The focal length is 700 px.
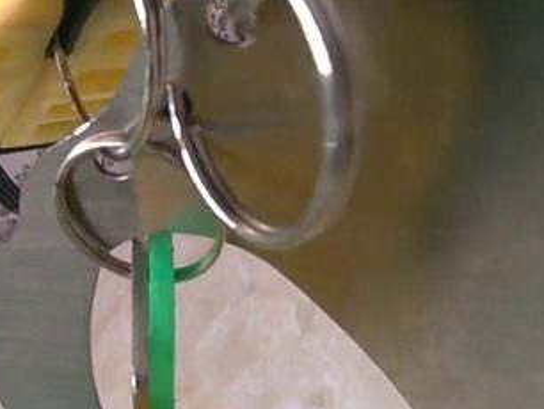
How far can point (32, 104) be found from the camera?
81 millimetres

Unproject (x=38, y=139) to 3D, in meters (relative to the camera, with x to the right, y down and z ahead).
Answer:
(-0.034, -0.010, 0.099)

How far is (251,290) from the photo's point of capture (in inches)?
19.47

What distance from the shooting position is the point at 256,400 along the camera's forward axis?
41.9 cm

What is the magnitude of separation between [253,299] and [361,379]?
0.124 m

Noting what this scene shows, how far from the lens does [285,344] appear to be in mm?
436

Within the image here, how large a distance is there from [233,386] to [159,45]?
0.399m

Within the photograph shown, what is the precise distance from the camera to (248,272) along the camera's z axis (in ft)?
1.669

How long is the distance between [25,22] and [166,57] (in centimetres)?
1.3

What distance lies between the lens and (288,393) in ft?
1.332

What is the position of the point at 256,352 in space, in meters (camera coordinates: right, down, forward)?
(-0.010, 0.094, 0.447)

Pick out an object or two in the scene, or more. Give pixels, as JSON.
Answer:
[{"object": "key", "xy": [157, 354]}, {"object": "small rings", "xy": [340, 132]}]

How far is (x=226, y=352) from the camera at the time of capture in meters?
0.466

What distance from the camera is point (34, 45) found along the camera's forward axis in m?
0.063
